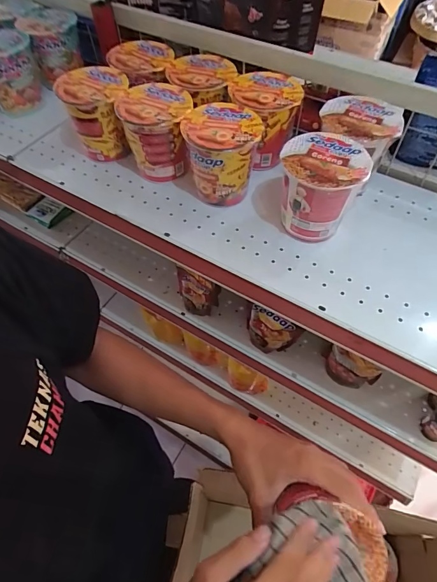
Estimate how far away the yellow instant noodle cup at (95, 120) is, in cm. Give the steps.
Edge pixels: (95, 66), (96, 161)
Actual span ≈ 15.0 cm
Span in the image = √((96 − 95)² + (161 − 66)²) = 95 px
Focal length ≈ 370 px
Distance from the camera = focal length × actual span / span in the image = 370 × 15.0 / 95 = 58.4 cm
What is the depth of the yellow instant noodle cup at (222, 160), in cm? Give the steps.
Edge pixels: (222, 102), (222, 206)
Actual span ≈ 14.9 cm
Span in the image = 206 − 102 = 104 px
Distance from the camera = focal length × actual span / span in the image = 370 × 14.9 / 104 = 53.0 cm
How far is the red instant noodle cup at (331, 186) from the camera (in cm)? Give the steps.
Edge pixels: (321, 131), (321, 241)
Actual span ≈ 14.6 cm
Span in the image = 241 − 131 = 110 px
Distance from the camera = focal length × actual span / span in the image = 370 × 14.6 / 110 = 49.1 cm
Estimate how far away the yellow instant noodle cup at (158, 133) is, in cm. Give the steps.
Edge pixels: (153, 83), (153, 181)
Actual span ≈ 14.9 cm
Span in the image = 181 − 83 = 98 px
Distance from the camera = focal length × actual span / span in the image = 370 × 14.9 / 98 = 56.3 cm
